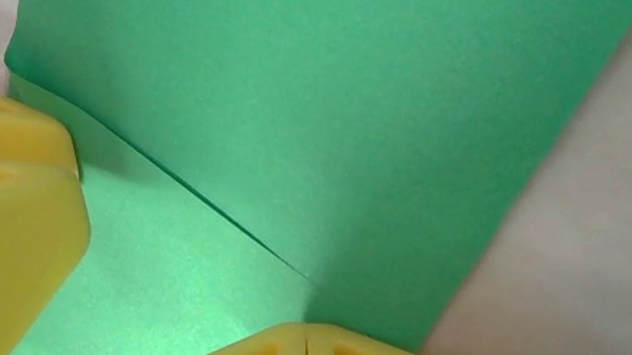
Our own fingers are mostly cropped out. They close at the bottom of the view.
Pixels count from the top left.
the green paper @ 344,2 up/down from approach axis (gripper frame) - 6 cm up
